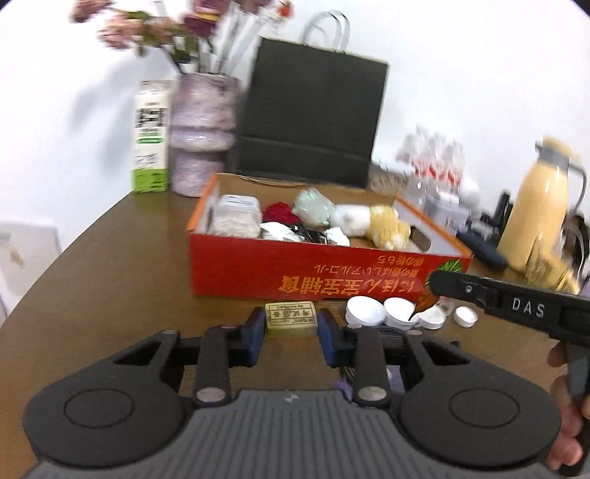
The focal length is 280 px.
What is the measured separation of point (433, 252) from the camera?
14.35 inches

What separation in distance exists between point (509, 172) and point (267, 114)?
77.4 centimetres

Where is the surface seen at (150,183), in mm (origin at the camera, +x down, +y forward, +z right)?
(-130, 502, -294)

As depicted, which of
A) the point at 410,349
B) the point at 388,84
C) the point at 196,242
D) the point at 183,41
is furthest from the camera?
the point at 388,84

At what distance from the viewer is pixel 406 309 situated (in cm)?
26.8

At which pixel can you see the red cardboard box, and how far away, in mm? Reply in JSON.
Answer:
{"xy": [295, 268], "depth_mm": 256}

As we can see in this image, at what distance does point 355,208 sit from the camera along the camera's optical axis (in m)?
0.439

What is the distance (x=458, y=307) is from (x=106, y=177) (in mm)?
783

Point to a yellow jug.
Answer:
[542,198]

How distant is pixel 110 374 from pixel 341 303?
252 millimetres

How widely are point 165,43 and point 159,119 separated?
0.154 m

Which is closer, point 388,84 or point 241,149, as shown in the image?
point 241,149

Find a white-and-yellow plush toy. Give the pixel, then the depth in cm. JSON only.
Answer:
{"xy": [372, 221], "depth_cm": 42.5}

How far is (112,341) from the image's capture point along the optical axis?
186mm

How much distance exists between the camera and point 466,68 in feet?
1.671

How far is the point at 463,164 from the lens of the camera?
0.612 metres

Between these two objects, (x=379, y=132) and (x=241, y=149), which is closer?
(x=241, y=149)

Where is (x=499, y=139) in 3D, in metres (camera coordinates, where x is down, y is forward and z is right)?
(-0.324, 0.609, 0.627)

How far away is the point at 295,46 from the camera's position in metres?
0.406

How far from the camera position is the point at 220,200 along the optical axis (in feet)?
1.297

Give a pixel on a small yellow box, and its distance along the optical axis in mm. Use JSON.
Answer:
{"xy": [291, 319], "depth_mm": 138}
